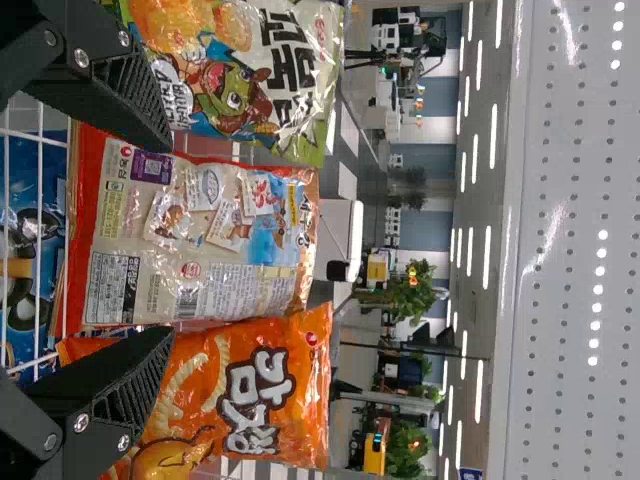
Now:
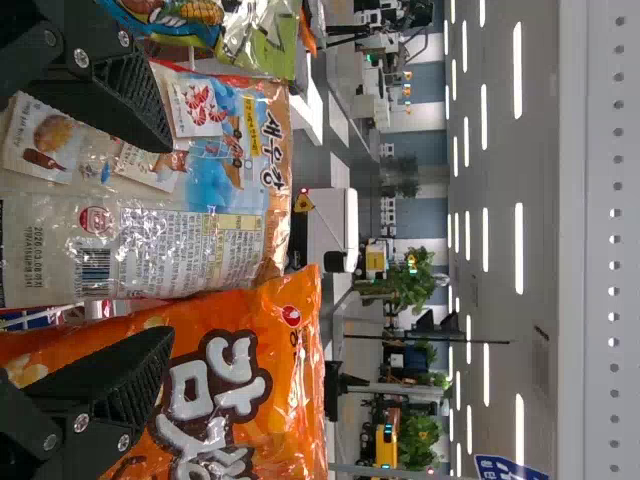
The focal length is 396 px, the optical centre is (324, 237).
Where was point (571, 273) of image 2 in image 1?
[505, 324]
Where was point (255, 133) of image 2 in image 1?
[294, 210]
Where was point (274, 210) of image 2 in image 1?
[303, 263]
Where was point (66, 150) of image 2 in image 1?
[178, 226]
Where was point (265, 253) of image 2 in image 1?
[295, 293]
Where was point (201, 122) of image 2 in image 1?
[260, 205]
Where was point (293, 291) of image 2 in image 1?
[313, 321]
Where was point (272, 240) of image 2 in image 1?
[300, 283]
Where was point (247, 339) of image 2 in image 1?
[282, 353]
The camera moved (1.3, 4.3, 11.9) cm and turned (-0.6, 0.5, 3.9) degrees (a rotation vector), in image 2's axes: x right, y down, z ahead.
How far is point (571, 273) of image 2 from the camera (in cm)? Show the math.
Match in image 1: (505, 324)
Lens distortion: small
Without the rotation = (505, 324) rotated by (0.6, -0.5, -3.9) degrees = (506, 307)
Parallax in x = 506 - 571 = -65 px
Pixels from centre = 506 - 324 = 182 px
Depth = (focal length × move right - pixels from centre × move ahead) / parallax = (396 × 1.3 - 182 × 11.9) / (-65) = (514.8 - 2165.8) / (-65) = -1651 / (-65) = 25.4 cm
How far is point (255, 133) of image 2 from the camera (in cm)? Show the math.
Match in image 1: (294, 210)
Lens distortion: small
Without the rotation = (294, 210) rotated by (0.6, -0.5, -3.9) degrees = (289, 208)
Parallax in y = 208 - 133 = 75 px
Pixels from centre = 208 - 237 = -29 px
Depth = (focal length × move down - pixels from centre × move ahead) / parallax = (396 × 4.3 - (-29) × 11.9) / 75 = (1702.8 - (-345.1)) / 75 = 2047.9 / 75 = 27.3 cm
